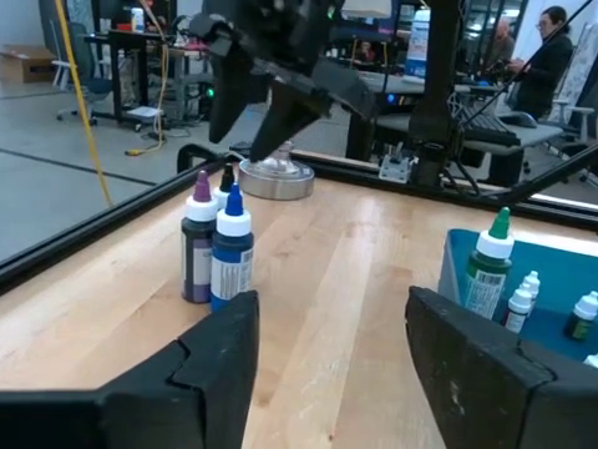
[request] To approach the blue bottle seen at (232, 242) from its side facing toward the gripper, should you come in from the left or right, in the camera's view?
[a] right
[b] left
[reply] [a]
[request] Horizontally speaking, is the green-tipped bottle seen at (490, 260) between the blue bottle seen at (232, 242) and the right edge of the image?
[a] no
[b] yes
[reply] [b]
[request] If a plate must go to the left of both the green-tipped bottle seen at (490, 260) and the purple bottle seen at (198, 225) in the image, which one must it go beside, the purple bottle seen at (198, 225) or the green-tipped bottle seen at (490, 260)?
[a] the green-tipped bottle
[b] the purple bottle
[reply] [b]
